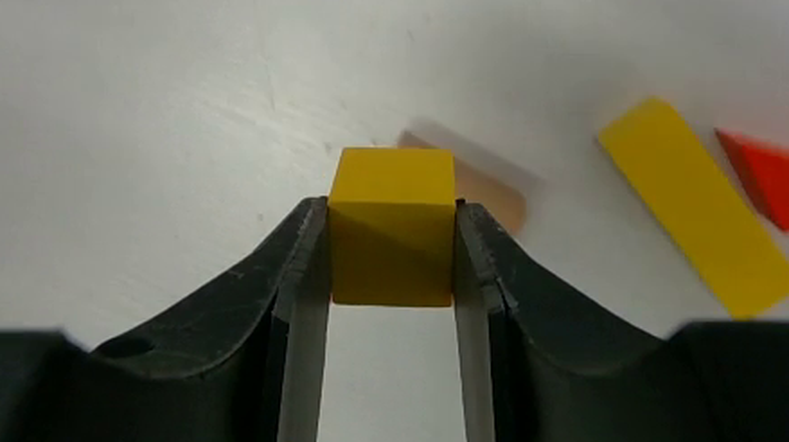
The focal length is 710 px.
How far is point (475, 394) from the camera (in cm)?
10.1
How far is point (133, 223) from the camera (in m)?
0.280
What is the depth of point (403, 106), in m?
0.257
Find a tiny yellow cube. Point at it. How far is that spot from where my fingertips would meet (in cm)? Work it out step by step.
Where the fingertips would meet: at (391, 216), depth ≈ 14.9 cm
Tiny yellow cube: at (394, 193), depth ≈ 13.7 cm
Ahead = object depth − fingertip depth = 13.7 − 14.9 = -1.2 cm
Right of the fingertips ≈ 0.1 cm
Down from the fingertips ≈ -0.6 cm
Distance = √(ahead² + right² + down²) = √((-1.2)² + 0.1² + (-0.6)²) = 1.3 cm
